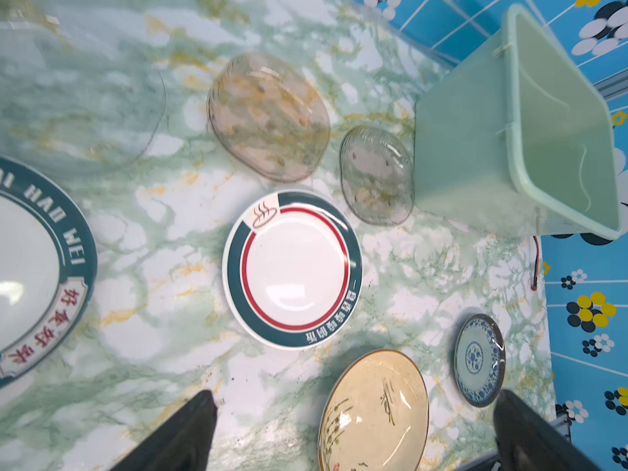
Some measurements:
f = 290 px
Does the distance from the fingertips to the mint-green plastic bin at 514,129, in a straight line, come to more than 200 mm?
Yes

Horizontally, relative to the cream plate at 376,412, is the mint-green plastic bin at 514,129 left or right in the picture?
right

